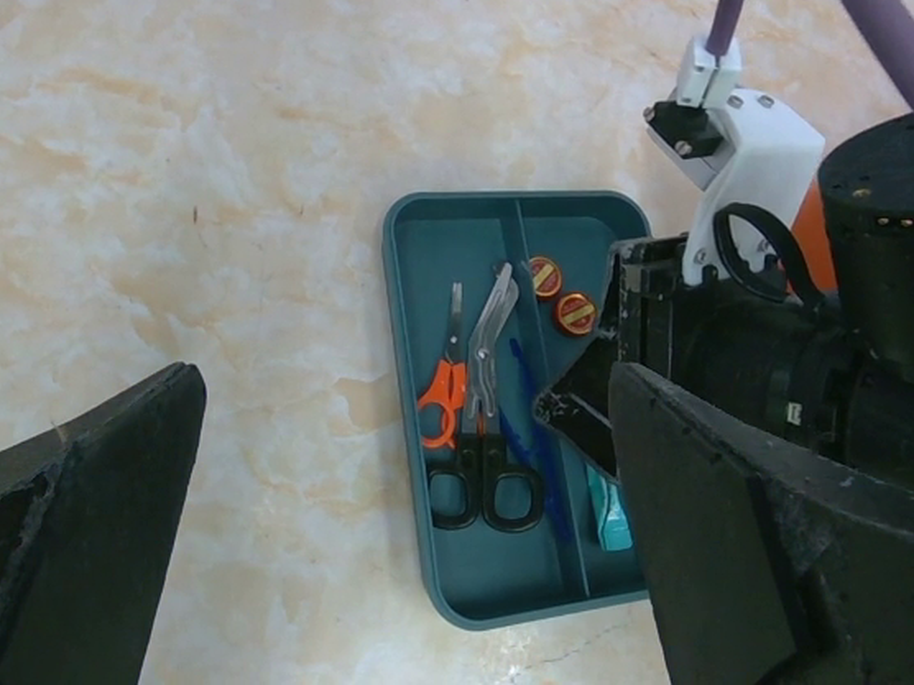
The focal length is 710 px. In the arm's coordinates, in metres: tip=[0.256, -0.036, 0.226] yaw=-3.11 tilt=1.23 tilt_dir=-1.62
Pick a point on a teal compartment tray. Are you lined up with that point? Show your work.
Teal compartment tray: at (505, 579)
Spot straight below the gripper: (302, 479)
Offset right in the image ≈ 0.104 m
Offset up in the image ≈ -0.045 m
Image right, in the arm's axes = (cos(yaw), sin(yaw)) = (cos(-3.11), sin(-3.11)) = (-1.000, -0.032)
Image up, in the arm's axes = (-sin(yaw), cos(yaw)) = (0.032, -1.000)
Move = offset right · image right + offset up · image up = 0.104 · (-1.000, -0.032) + (-0.045) · (0.032, -1.000) = (-0.105, 0.042) m
Target = tip + move = (0.256, -0.036) + (-0.105, 0.042) = (0.151, 0.006) m
Length of the move = √((-0.105)² + 0.042²) = 0.113 m
Lined up (within 0.02 m)? 0.113 ≥ 0.02, so no
